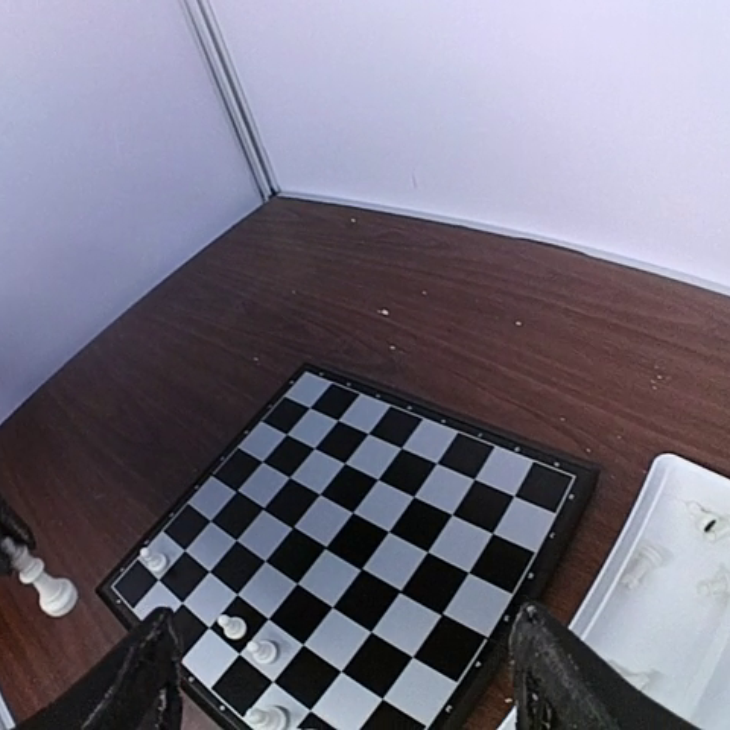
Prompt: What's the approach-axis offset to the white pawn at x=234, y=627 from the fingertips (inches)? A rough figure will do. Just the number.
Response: 6

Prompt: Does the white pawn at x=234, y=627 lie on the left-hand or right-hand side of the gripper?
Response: left

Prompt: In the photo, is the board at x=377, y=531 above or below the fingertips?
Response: above

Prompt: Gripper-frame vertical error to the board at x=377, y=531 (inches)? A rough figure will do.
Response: down 6

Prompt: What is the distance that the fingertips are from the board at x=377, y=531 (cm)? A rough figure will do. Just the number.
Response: 26

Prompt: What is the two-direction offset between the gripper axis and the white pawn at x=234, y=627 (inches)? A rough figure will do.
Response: left 3, down 8

